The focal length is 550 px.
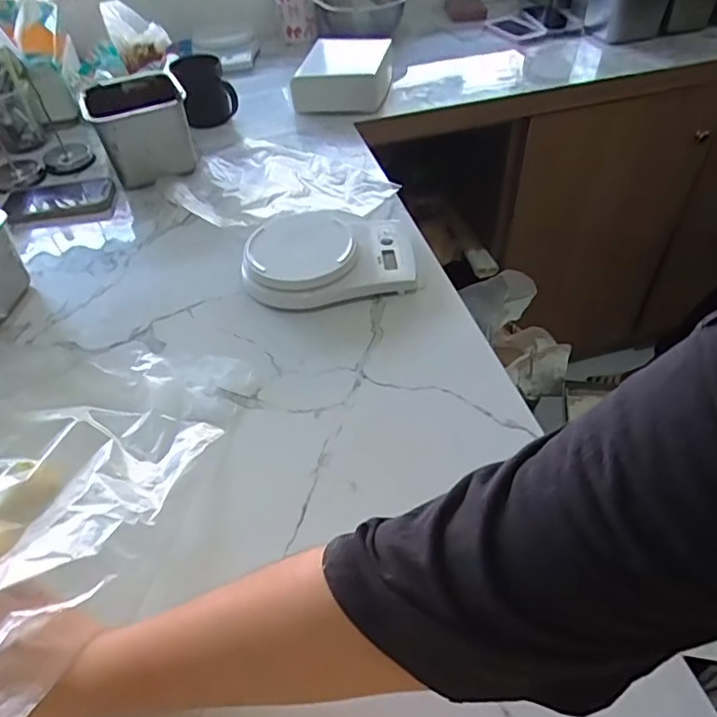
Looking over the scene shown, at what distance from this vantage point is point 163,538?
1.299 feet

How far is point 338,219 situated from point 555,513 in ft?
1.605

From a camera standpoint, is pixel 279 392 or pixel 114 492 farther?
pixel 279 392

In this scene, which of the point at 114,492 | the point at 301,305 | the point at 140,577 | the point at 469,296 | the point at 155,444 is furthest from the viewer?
the point at 469,296

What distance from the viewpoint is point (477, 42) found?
4.390ft

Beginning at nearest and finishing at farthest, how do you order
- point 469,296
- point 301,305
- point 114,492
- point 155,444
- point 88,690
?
1. point 88,690
2. point 114,492
3. point 155,444
4. point 301,305
5. point 469,296

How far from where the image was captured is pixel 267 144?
2.833ft

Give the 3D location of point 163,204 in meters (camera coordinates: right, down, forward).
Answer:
(-0.266, -0.210, 0.747)

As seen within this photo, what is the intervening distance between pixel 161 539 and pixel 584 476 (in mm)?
303

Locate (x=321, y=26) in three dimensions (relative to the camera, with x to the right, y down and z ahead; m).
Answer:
(-0.078, -0.703, 1.161)

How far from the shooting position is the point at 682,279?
1318 mm

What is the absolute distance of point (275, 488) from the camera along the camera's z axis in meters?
0.445

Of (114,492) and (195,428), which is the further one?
(195,428)

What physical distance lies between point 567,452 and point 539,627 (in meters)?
0.072

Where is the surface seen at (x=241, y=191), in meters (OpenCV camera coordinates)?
(-0.161, -0.231, 0.757)

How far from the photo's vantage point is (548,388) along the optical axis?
3.062ft

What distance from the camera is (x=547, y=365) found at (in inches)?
36.61

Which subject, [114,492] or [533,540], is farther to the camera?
[114,492]

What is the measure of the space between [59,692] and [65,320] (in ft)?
1.287

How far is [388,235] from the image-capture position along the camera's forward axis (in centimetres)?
64.2

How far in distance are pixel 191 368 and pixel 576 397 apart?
2.110ft

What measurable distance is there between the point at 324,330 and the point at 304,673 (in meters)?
0.344

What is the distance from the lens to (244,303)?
23.76 inches
